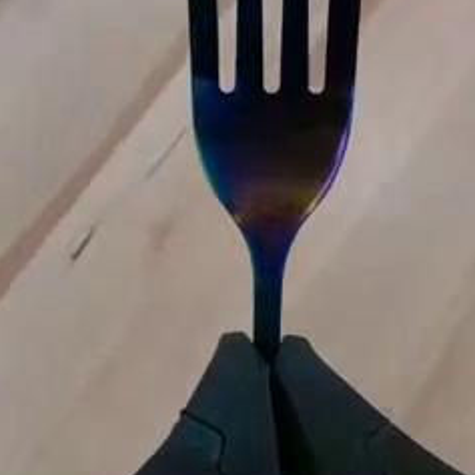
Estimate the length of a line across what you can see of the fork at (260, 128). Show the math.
Actual span: about 2.4 cm
Edge pixels: (195, 128), (349, 128)
Span in the image = 349 - 195 = 154 px
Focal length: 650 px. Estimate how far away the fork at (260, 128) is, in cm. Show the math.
Depth = focal length * actual span / span in the image = 650 * 2.4 / 154 = 10.1 cm
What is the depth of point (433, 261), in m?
0.258
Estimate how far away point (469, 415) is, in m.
0.260
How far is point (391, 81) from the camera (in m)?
0.256
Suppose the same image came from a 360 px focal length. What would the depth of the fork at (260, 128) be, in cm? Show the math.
Depth = focal length * actual span / span in the image = 360 * 2.4 / 154 = 5.6 cm
